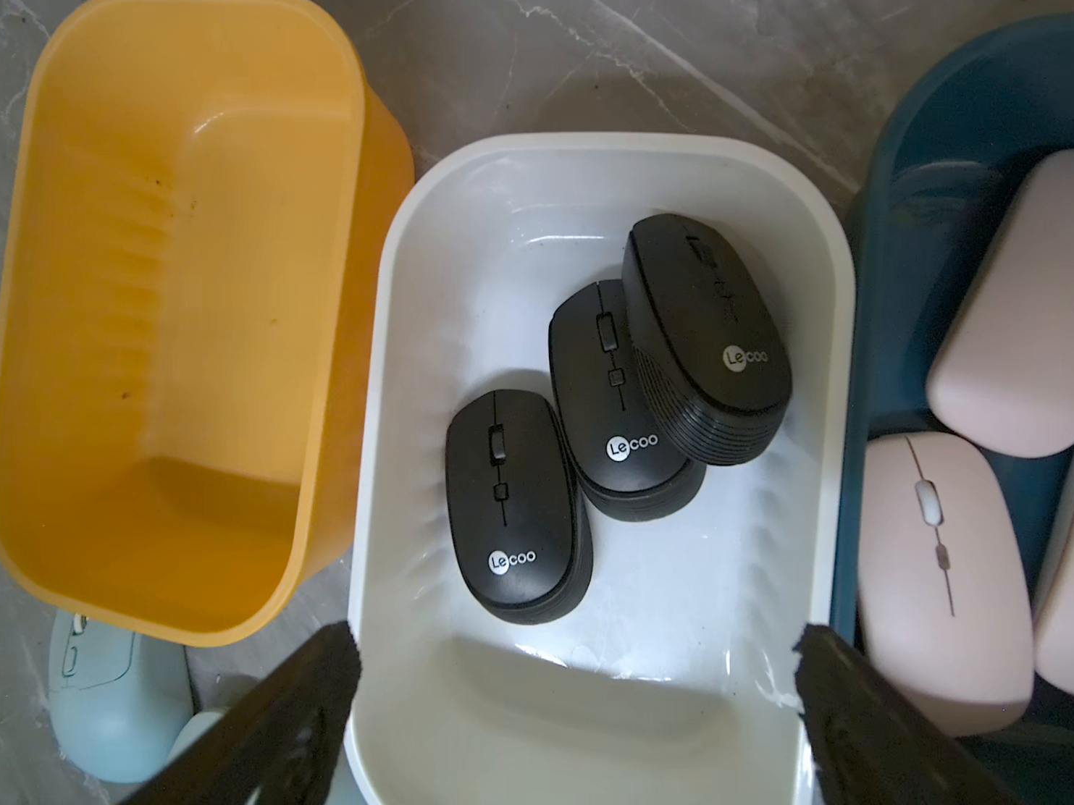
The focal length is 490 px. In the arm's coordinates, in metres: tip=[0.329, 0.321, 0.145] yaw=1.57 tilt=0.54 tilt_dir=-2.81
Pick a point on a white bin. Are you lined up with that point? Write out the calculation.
White bin: at (606, 725)
Where the gripper would land: (611, 514)
Gap right in the image ≈ -0.004 m
Gap up in the image ≈ -0.096 m
Image right, in the arm's axes = (cos(yaw), sin(yaw)) = (cos(1.57), sin(1.57)) = (0.001, 1.000)
Image up, in the arm's axes = (-sin(yaw), cos(yaw)) = (-1.000, 0.001)
Move = gap right × image right + gap up × image up = -0.004 × (0.001, 1.000) + (-0.096) × (-1.000, 0.001) = (0.096, -0.004) m
Goal = tip + move = (0.329, 0.321) + (0.096, -0.004) = (0.425, 0.317) m
Distance to move = √(0.096² + (-0.004)²) = 0.096 m
Lined up (within 0.02 m)? 0.096 ≥ 0.02, so no
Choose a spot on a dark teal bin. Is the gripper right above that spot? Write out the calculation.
Dark teal bin: at (944, 87)
Where the gripper would land: (611, 514)
Gap right in the image ≈ 0.107 m
Gap up in the image ≈ 0.138 m
Image right, in the arm's axes = (cos(yaw), sin(yaw)) = (cos(1.57), sin(1.57)) = (0.001, 1.000)
Image up, in the arm's axes = (-sin(yaw), cos(yaw)) = (-1.000, 0.001)
Move = gap right × image right + gap up × image up = 0.107 × (0.001, 1.000) + 0.138 × (-1.000, 0.001) = (-0.138, 0.107) m
Goal = tip + move = (0.329, 0.321) + (-0.138, 0.107) = (0.191, 0.428) m
Distance to move = √((-0.138)² + 0.107²) = 0.175 m
Lined up (within 0.02 m)? 0.175 ≥ 0.02, so no
